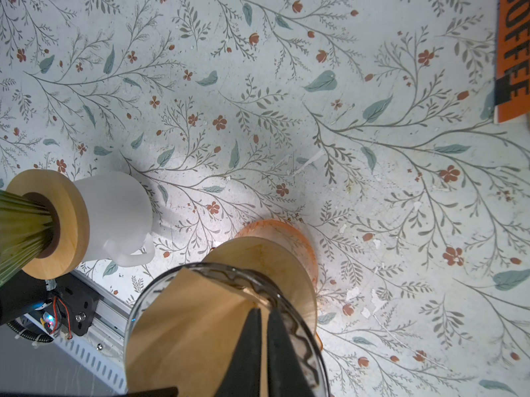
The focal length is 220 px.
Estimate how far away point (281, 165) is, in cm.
25.1
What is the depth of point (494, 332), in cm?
21.5
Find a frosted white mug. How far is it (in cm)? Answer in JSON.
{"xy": [113, 206], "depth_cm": 23.8}
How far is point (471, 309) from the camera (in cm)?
21.8
